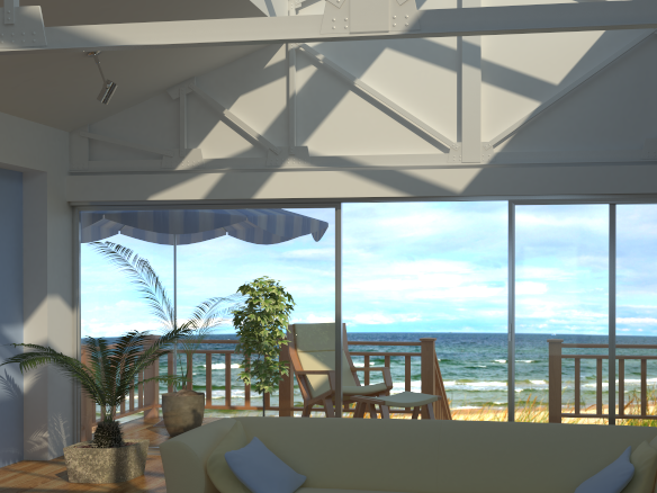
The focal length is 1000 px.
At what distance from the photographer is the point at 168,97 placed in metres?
7.99

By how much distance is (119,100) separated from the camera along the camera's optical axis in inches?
308

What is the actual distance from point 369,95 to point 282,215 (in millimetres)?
1135

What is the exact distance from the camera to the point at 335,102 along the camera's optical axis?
7.68 meters

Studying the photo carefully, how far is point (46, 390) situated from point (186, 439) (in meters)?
3.43

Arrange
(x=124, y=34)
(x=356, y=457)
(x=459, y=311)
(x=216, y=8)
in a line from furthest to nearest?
(x=459, y=311) → (x=216, y=8) → (x=356, y=457) → (x=124, y=34)

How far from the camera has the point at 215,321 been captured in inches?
310

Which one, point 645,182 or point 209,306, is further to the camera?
point 209,306

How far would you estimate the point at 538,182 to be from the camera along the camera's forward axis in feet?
23.6

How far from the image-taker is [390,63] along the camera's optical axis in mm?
7588

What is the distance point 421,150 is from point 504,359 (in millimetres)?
6906

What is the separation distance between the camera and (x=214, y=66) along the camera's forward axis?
784 cm

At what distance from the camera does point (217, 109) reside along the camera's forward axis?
7891 millimetres

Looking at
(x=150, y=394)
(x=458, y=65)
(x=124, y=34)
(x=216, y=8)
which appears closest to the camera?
(x=124, y=34)

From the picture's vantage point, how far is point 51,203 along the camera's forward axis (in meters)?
7.82

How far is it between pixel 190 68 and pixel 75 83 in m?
0.92

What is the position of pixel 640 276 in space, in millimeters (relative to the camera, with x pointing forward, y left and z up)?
(7081, -2254, -213)

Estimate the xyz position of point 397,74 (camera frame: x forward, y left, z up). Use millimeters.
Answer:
(7571, -525, 1293)

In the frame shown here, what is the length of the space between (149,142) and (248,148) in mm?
815

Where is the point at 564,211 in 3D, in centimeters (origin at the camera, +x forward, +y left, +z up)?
(722, -172, 26)

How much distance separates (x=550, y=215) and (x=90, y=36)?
14.2 ft

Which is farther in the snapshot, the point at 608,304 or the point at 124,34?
the point at 608,304
